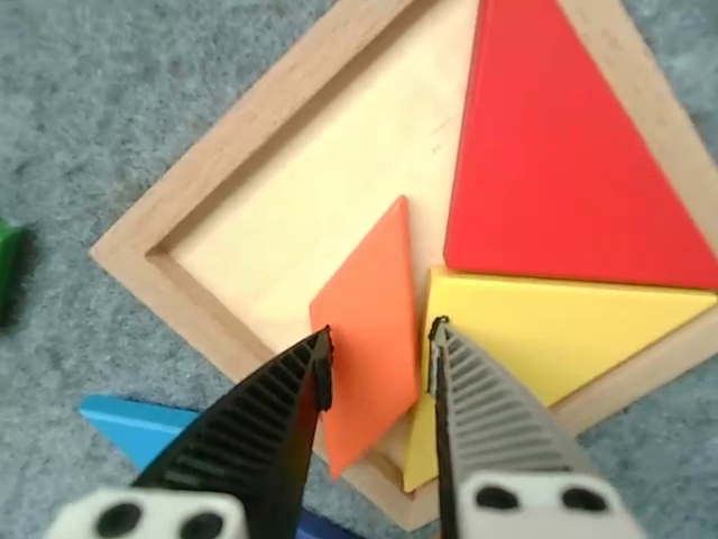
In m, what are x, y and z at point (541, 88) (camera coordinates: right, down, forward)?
(0.037, -0.037, 0.103)

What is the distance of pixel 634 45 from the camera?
0.100 meters

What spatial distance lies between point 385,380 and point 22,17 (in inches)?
4.55

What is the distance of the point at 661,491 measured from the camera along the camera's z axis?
157 mm

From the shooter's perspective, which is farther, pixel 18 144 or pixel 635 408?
pixel 635 408

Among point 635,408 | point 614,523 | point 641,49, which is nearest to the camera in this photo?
point 614,523

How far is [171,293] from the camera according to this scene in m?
0.124

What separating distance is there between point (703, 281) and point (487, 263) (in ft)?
0.167

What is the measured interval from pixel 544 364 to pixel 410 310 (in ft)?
0.128

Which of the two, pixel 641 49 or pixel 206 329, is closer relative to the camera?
pixel 641 49

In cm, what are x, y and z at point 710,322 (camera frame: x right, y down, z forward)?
(8.7, 1.3, 12.6)

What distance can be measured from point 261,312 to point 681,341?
10.7 centimetres

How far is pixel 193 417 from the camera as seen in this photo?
14.4 centimetres

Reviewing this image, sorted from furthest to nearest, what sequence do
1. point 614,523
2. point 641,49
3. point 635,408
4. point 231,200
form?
point 635,408, point 231,200, point 641,49, point 614,523

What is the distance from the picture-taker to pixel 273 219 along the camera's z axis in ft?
0.407

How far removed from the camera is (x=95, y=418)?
0.454 feet

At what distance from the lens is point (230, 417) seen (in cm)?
9.6

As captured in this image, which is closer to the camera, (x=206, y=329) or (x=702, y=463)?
(x=206, y=329)

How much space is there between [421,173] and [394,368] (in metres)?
0.047

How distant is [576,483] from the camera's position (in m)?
0.075

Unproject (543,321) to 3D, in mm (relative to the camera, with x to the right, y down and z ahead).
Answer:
(45, 13, 124)

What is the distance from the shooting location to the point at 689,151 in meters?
0.108
